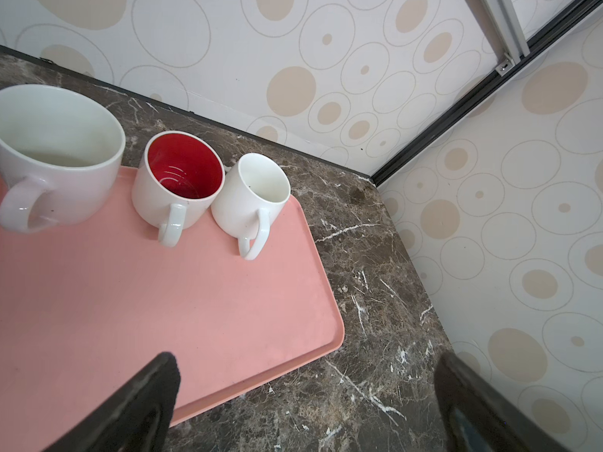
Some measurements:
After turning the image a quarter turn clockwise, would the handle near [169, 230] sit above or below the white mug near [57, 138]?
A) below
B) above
A) below
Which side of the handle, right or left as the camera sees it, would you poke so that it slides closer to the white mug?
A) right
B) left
A) right
